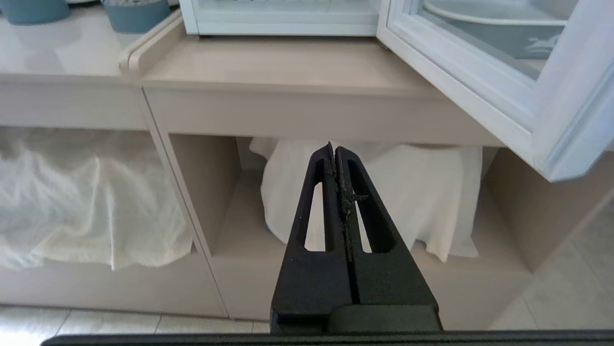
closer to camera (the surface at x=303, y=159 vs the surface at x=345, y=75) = the surface at x=345, y=75
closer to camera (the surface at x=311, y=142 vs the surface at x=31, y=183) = the surface at x=311, y=142
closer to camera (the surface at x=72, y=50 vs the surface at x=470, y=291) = the surface at x=72, y=50
